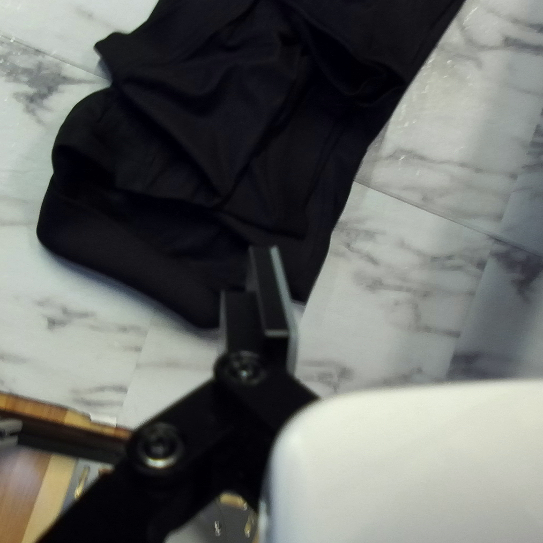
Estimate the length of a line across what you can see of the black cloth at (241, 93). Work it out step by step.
Physical size ≈ 22.4 cm
Opposite edges: (129, 34), (361, 158)
Size in pixels = √((361 − 129)² + (158 − 34)²) = 263 px
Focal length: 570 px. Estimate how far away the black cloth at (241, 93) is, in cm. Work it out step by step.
Distance from the camera = focal length × physical size ÷ size in pixels = 570 × 22.4 ÷ 263 = 48.5 cm
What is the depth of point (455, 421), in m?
0.072
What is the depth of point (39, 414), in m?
0.474
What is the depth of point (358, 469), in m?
0.067
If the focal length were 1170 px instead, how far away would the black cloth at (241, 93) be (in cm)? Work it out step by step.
Distance from the camera = focal length × physical size ÷ size in pixels = 1170 × 22.4 ÷ 263 = 99.7 cm
